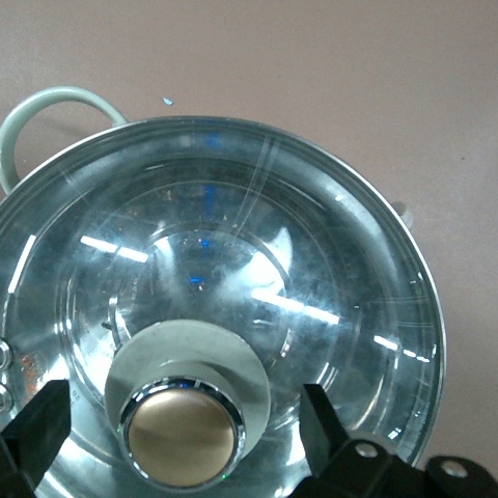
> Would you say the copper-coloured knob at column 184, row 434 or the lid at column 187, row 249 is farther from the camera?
The lid
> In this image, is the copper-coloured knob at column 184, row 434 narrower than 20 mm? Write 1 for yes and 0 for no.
0
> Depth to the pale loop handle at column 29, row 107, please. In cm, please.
19 cm
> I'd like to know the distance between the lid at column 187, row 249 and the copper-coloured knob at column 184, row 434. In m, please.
0.09 m
